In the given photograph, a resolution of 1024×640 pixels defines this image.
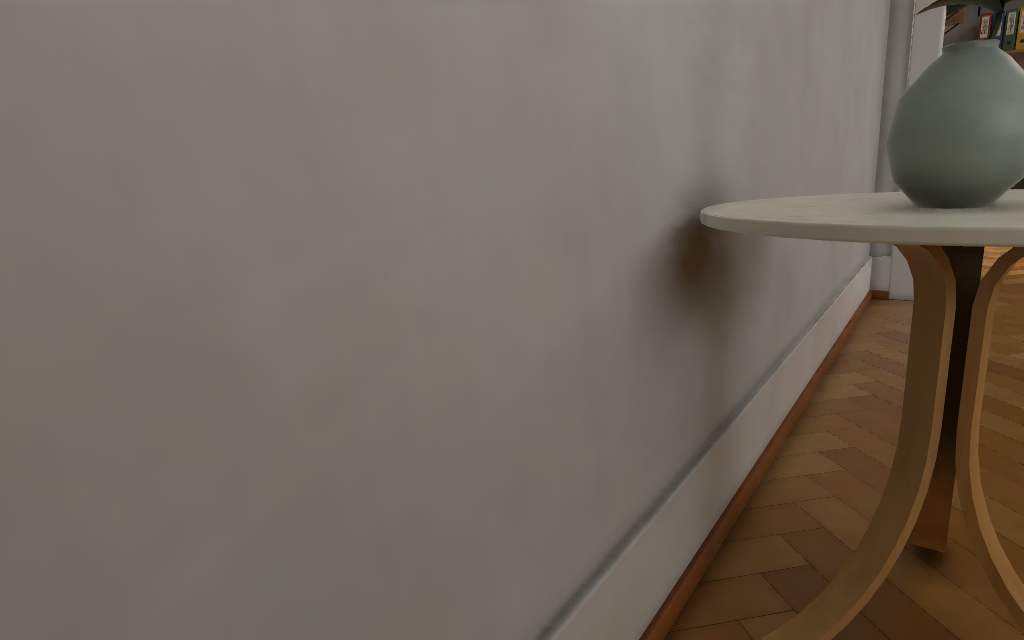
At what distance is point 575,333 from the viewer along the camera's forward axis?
0.53m

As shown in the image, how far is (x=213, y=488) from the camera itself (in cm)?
27.4

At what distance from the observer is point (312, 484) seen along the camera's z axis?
1.045 ft

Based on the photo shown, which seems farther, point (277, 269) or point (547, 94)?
point (547, 94)

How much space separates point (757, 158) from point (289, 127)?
83.7cm

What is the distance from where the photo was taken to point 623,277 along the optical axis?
0.60m

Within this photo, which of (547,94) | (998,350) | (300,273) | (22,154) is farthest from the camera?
(998,350)

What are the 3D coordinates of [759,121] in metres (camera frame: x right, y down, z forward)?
(0.377, -0.303, 0.943)

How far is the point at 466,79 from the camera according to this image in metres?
0.39

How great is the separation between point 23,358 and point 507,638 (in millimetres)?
400

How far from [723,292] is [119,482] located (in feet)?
2.57

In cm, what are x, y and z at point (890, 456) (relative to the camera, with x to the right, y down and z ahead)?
(70.7, 25.5, 115.6)

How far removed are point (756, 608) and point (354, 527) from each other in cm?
64.2

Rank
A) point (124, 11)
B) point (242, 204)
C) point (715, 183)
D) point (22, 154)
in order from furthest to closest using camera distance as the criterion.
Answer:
point (715, 183)
point (242, 204)
point (124, 11)
point (22, 154)

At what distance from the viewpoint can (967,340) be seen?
0.66 m

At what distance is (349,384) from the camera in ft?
1.09

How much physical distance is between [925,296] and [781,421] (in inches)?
25.87

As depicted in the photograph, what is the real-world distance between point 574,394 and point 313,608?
0.28 metres

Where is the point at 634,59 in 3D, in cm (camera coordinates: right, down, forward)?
(11.4, -24.2, 57.5)

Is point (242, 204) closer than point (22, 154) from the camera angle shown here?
No

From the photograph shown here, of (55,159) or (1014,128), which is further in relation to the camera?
(1014,128)

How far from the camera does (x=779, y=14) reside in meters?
0.98

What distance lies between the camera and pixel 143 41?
0.23 m
